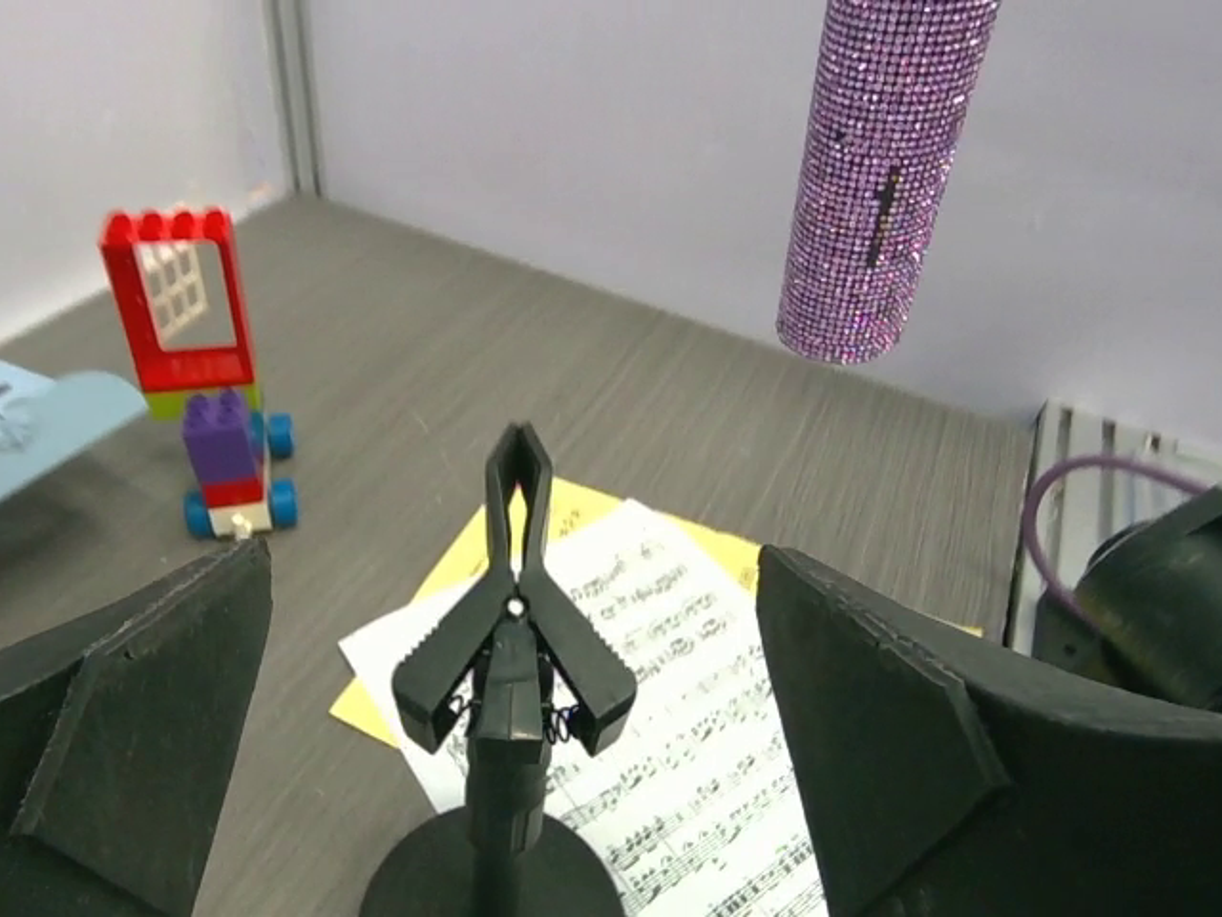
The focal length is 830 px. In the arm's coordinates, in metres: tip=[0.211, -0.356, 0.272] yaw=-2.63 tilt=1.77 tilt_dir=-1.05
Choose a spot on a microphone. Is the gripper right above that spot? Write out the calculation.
Microphone: pixel (900, 46)
Spot straight below the gripper: (506, 684)
Offset right in the image ≈ 0.088 m
Offset up in the image ≈ 0.108 m
Image right, in the arm's axes = (cos(yaw), sin(yaw)) = (cos(-2.63), sin(-2.63)) = (-0.872, -0.490)
Image up, in the arm's axes = (-sin(yaw), cos(yaw)) = (0.490, -0.872)
Move = offset right * image right + offset up * image up = 0.088 * (-0.872, -0.490) + 0.108 * (0.490, -0.872) = (-0.024, -0.137) m
New position = tip + move = (0.211, -0.356) + (-0.024, -0.137) = (0.187, -0.493) m
Distance to move = sqrt((-0.024)^2 + (-0.137)^2) = 0.139 m
Lined up (within 0.02 m)? 0.139 >= 0.02, so no
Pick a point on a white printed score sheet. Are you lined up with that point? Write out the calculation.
White printed score sheet: pixel (680, 803)
Spot straight below the gripper: (506, 684)
Offset right in the image ≈ 0.085 m
Offset up in the image ≈ 0.094 m (measured parallel to the ground, though from here the point appears below the landing spot)
Image right, in the arm's axes = (cos(yaw), sin(yaw)) = (cos(-2.63), sin(-2.63)) = (-0.872, -0.490)
Image up, in the arm's axes = (-sin(yaw), cos(yaw)) = (0.490, -0.872)
Move = offset right * image right + offset up * image up = 0.085 * (-0.872, -0.490) + 0.094 * (0.490, -0.872) = (-0.028, -0.124) m
New position = tip + move = (0.211, -0.356) + (-0.028, -0.124) = (0.183, -0.480) m
Distance to move = sqrt((-0.028)^2 + (-0.124)^2) = 0.127 m
Lined up (within 0.02 m)? 0.127 >= 0.02, so no
